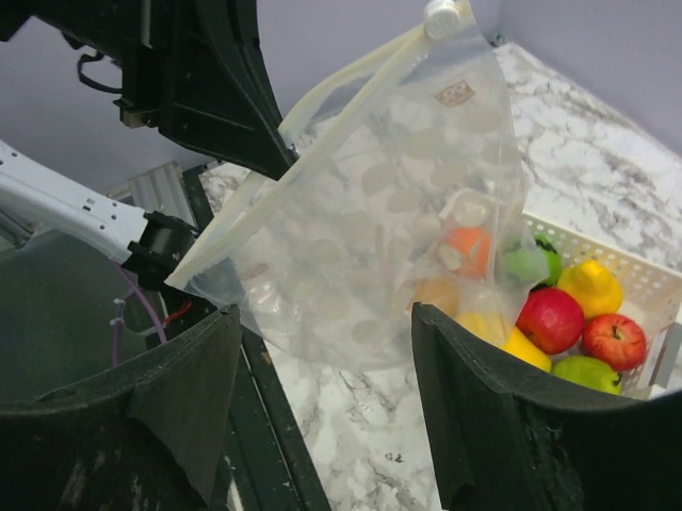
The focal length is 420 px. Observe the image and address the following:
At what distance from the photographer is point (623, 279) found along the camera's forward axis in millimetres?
522

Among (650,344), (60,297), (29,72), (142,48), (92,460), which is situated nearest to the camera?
(92,460)

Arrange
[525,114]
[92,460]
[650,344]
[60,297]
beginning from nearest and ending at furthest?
[92,460] < [650,344] < [60,297] < [525,114]

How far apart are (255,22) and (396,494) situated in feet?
1.564

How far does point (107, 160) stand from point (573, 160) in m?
0.810

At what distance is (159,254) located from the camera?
518mm

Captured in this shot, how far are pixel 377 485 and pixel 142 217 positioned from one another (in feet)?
1.417

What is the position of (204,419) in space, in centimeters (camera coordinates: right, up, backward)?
(-3.6, -4.2, -10.8)

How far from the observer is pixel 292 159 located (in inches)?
9.82

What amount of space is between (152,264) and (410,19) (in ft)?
2.159

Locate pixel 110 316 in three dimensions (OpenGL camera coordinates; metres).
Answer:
(-0.361, -0.090, -0.639)

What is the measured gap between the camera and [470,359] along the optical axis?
0.091 metres

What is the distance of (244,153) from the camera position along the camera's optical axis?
0.825ft

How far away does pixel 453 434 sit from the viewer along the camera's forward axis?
0.095m

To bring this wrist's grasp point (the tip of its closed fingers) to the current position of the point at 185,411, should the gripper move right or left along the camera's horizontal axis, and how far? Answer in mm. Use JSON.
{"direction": "left", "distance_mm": 31}

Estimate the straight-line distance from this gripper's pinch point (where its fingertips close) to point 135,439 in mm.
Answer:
83

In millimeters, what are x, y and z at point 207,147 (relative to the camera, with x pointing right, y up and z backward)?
(-83, 67, -252)

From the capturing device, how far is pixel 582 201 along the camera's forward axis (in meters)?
0.642

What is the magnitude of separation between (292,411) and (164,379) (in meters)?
0.479

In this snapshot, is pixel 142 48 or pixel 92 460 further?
pixel 142 48

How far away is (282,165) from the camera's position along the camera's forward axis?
0.809 ft

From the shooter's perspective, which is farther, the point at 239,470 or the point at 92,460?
the point at 239,470

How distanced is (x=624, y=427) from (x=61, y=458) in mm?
68

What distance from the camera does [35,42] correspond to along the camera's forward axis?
57.3cm

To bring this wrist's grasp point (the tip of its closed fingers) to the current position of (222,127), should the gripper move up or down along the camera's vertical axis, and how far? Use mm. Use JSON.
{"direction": "up", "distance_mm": 97}

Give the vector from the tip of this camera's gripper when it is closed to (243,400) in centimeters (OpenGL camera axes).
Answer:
(-12.7, -16.8, -39.8)

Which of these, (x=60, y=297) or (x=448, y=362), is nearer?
(x=448, y=362)
